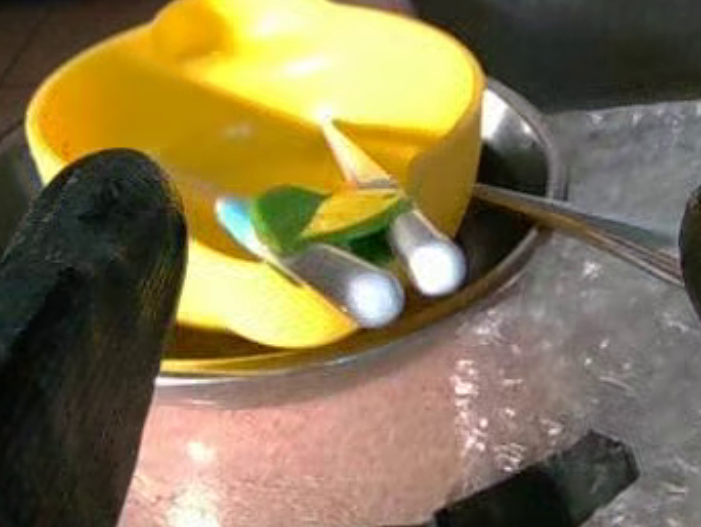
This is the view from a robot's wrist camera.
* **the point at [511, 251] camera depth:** 18.5 cm.
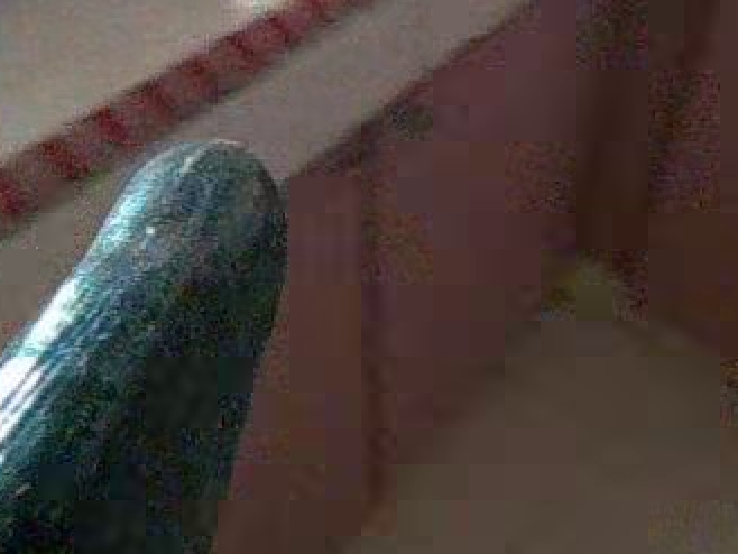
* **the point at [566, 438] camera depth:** 90.1 cm.
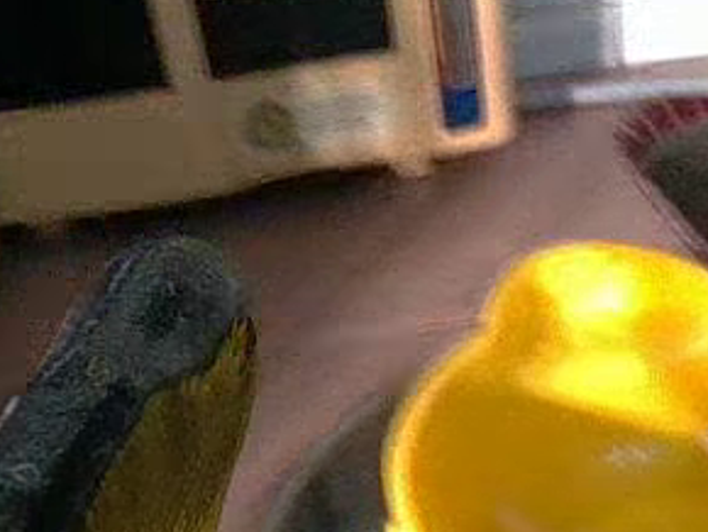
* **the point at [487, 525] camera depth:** 17.7 cm.
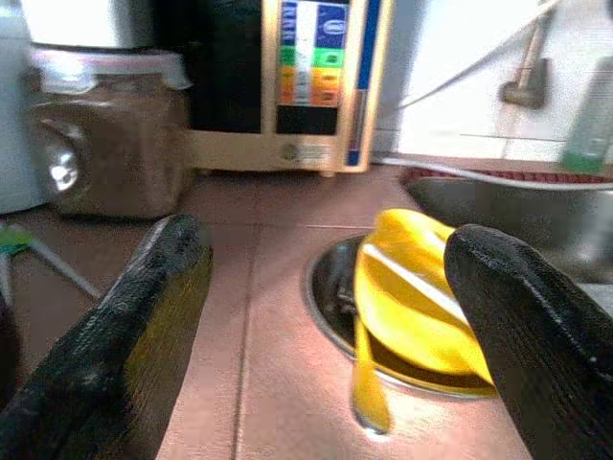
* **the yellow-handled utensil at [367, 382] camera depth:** 18.4 cm.
